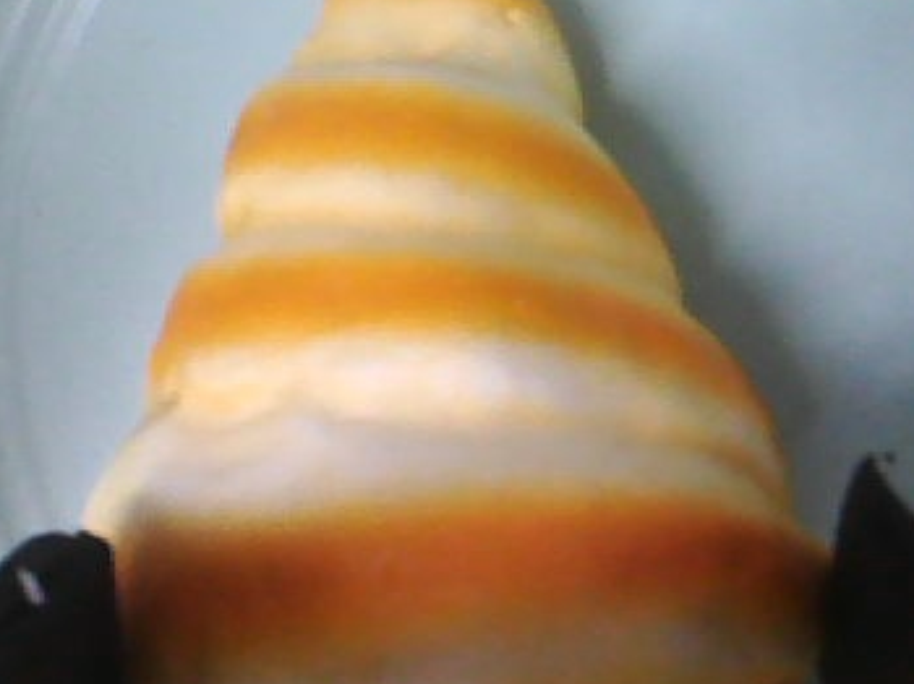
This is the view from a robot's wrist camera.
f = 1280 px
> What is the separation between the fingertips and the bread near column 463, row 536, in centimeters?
1cm
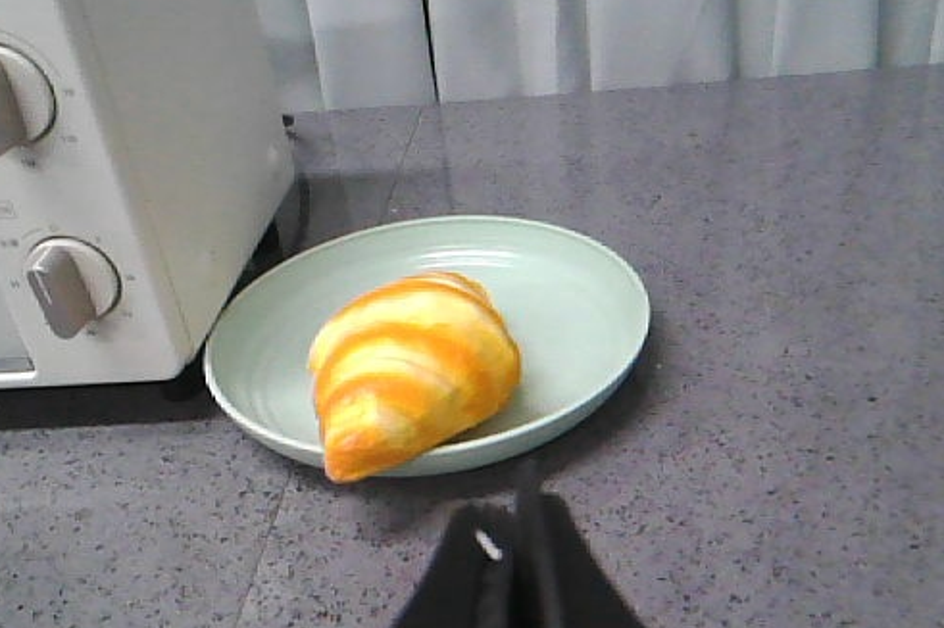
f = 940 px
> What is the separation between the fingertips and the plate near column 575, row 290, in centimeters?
34cm
